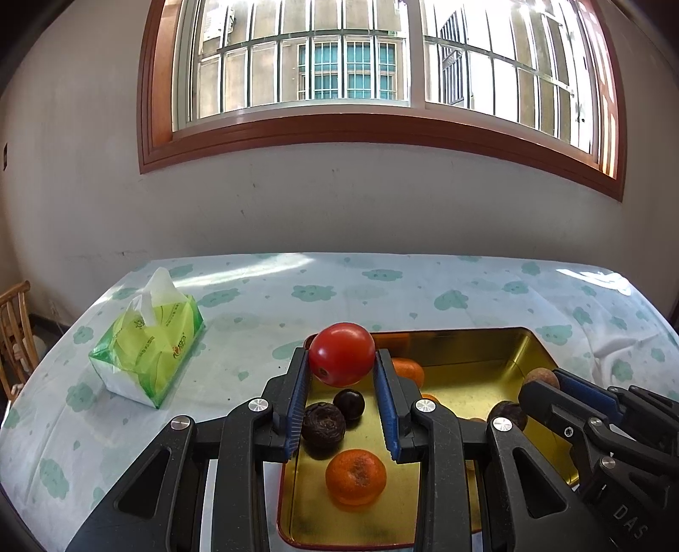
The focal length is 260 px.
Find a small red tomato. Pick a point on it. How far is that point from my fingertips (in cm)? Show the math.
Where the fingertips would meet: pixel (340, 356), depth ≈ 13.1 cm
Small red tomato: pixel (343, 351), depth ≈ 10.6 cm
Ahead = object depth − fingertip depth = 10.6 − 13.1 = -2.5 cm
Right of the fingertips ≈ 0.1 cm
Down from the fingertips ≈ -0.8 cm
Distance = √(ahead² + right² + down²) = √((-2.5)² + 0.1² + (-0.8)²) = 2.6 cm
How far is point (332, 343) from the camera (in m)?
0.11
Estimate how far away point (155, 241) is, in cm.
64.2
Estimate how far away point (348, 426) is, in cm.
19.9
